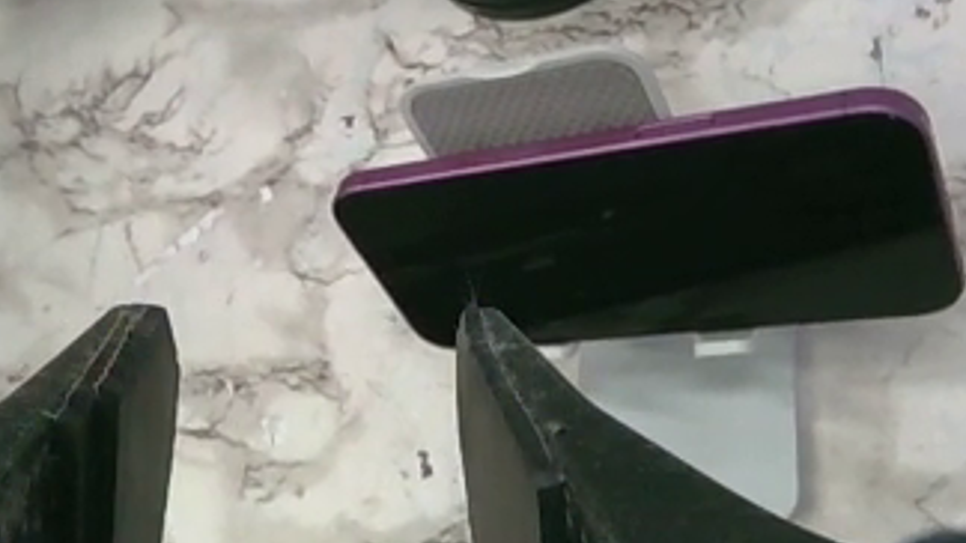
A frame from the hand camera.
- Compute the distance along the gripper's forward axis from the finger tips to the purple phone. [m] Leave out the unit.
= 0.092
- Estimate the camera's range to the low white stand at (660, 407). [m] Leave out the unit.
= 0.351
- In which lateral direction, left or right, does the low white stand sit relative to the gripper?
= right
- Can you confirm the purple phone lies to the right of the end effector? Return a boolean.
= True
